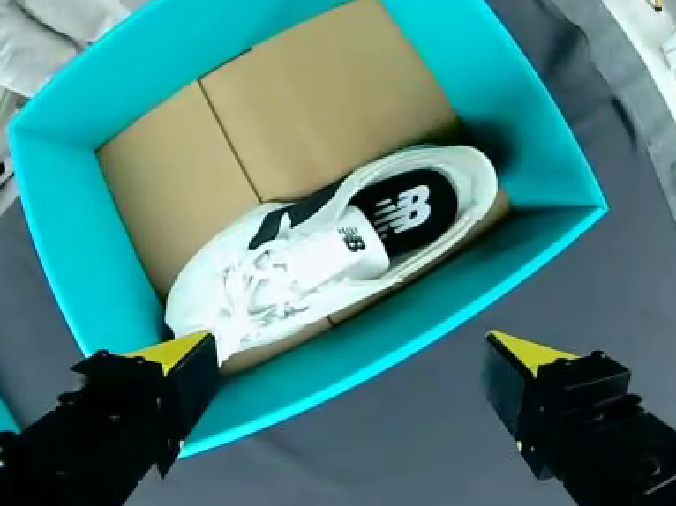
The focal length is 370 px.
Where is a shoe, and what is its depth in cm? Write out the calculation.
Pixel: (292, 263)
Edge pixels: (306, 197), (357, 301)
Size in the image = √((357 - 306)² + (301 - 197)²) = 116 px
Actual size ≈ 8.5 cm
Depth = focal length × actual size / size in the image = 370 × 8.5 / 116 = 27.1 cm
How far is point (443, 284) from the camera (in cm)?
28.2
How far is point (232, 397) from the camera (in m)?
0.268
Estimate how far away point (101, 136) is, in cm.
32.0
